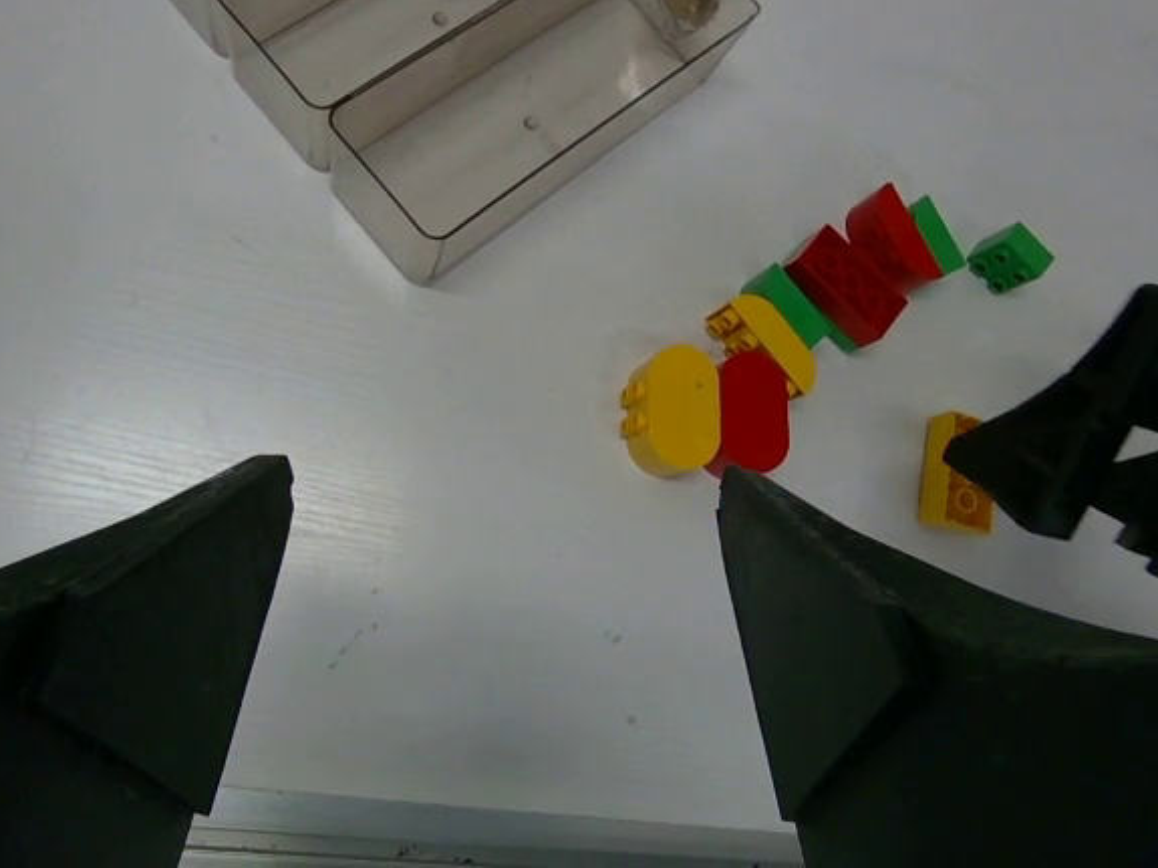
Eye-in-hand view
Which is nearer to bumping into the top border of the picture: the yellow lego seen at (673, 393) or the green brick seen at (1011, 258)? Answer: The green brick.
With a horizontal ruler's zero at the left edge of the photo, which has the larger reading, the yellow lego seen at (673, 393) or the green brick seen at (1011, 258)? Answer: The green brick.
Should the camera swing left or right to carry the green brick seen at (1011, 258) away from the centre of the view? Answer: Left.
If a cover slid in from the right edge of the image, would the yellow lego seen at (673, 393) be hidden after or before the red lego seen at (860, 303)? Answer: After.
